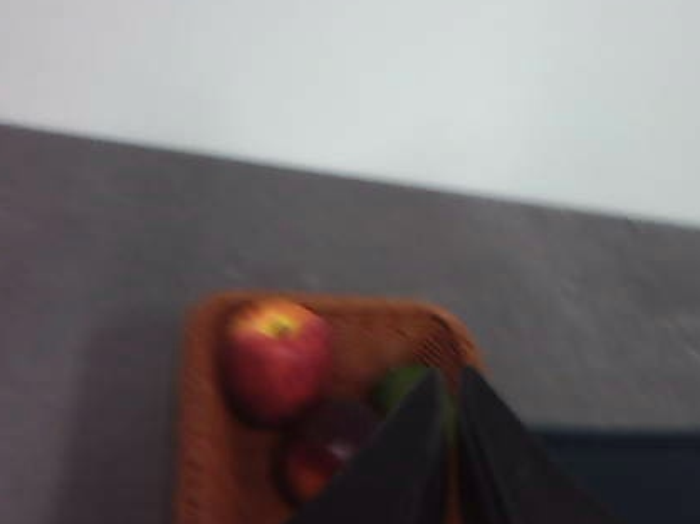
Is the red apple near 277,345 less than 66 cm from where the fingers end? yep
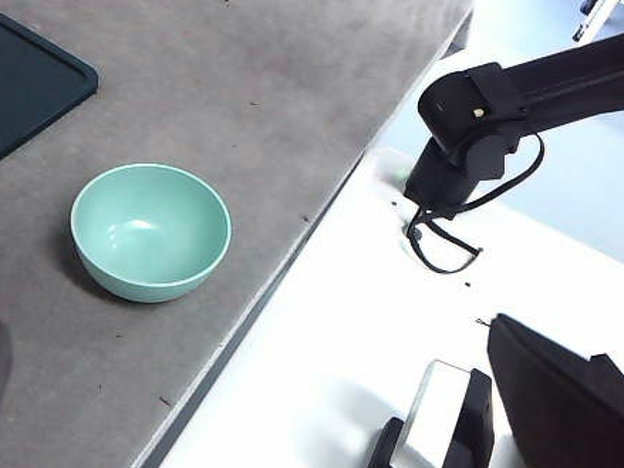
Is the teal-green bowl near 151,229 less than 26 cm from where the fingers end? nope
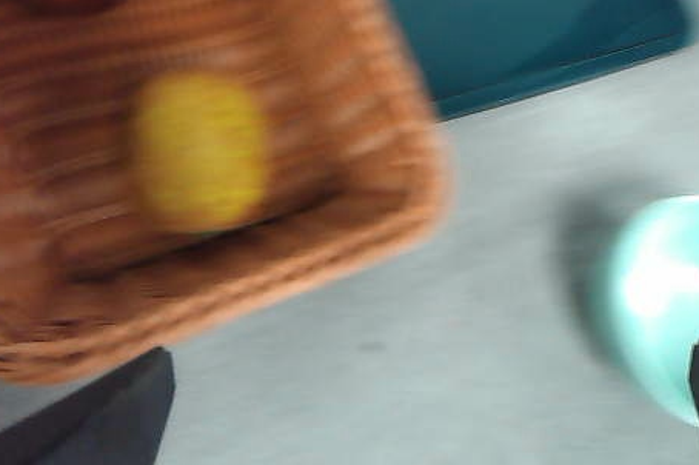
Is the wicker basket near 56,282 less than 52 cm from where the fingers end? yep
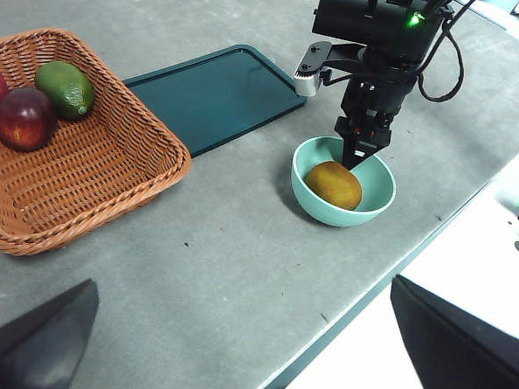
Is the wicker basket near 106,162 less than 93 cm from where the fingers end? yep
